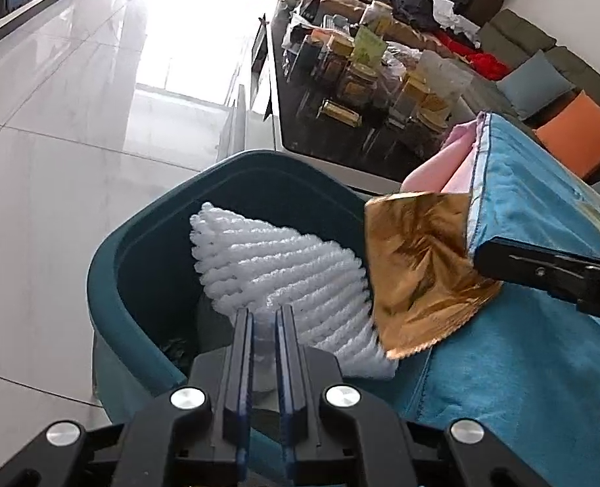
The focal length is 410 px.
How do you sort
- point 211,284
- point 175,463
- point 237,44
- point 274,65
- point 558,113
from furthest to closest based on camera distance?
point 237,44 > point 558,113 > point 274,65 > point 211,284 > point 175,463

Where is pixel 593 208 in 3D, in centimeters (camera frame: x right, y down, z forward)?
(35.6, -3.5, 39.3)

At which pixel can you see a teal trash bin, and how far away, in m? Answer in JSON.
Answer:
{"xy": [133, 264], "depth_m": 0.210}

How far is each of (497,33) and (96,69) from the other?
8.631ft

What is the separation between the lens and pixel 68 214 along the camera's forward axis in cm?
93.7

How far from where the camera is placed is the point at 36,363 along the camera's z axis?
66.8 centimetres

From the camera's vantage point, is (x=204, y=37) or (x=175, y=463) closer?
(x=175, y=463)

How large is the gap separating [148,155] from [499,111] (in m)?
1.608

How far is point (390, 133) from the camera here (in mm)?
1040

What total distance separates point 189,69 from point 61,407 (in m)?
1.538

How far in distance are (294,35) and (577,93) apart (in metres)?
1.595

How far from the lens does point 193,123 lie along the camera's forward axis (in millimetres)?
1418

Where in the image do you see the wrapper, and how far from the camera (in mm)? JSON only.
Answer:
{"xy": [423, 277], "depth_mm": 207}

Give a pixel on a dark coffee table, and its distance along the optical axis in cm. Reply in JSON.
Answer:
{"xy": [324, 133], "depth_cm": 92.2}

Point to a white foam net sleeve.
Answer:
(292, 277)

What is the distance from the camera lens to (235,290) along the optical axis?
133 millimetres

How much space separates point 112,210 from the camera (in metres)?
1.014

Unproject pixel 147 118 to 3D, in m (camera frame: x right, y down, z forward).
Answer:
(-0.544, -0.448, 1.336)

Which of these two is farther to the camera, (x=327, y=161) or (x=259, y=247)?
(x=327, y=161)

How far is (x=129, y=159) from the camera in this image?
1166 mm

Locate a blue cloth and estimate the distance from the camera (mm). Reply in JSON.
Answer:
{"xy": [553, 350], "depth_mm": 186}

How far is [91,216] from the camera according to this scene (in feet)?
3.176
